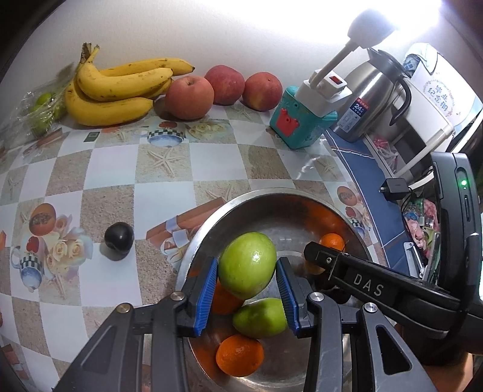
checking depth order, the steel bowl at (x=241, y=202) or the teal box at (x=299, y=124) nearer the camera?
the steel bowl
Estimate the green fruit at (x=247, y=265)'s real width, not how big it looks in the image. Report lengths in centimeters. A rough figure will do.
4 centimeters
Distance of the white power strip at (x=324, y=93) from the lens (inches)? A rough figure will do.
7 inches
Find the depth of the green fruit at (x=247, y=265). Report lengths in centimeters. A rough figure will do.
11 centimeters
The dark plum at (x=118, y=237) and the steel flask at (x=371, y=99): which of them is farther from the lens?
the steel flask
